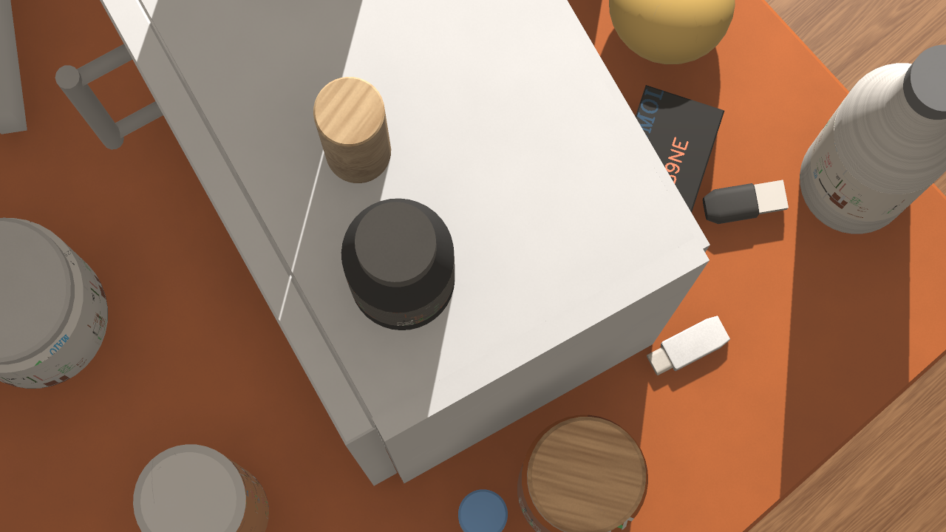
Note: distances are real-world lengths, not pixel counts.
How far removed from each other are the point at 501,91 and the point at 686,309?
1.009ft

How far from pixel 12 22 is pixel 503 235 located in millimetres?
415

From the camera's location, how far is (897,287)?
3.969 ft

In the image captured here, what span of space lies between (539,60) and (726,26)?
276mm

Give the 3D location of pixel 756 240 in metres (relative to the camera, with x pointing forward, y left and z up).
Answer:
(1.213, -0.152, 0.014)

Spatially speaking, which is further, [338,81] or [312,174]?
[312,174]

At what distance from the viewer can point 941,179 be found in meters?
1.904

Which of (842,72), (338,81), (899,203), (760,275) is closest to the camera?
(338,81)

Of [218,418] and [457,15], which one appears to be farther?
[218,418]

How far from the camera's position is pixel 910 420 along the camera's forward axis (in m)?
1.872

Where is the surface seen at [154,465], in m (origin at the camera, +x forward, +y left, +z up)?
(1.061, 0.150, -0.094)

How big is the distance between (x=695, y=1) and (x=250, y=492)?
340mm

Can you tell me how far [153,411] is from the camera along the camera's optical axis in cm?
119.8

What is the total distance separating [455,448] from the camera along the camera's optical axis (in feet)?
3.792

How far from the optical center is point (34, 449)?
1195 millimetres

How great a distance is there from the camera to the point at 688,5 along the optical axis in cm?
116.7

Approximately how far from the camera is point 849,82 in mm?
1917

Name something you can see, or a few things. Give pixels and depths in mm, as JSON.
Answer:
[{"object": "bottle", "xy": [879, 146], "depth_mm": 1059}, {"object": "jar", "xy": [582, 477], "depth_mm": 1073}]
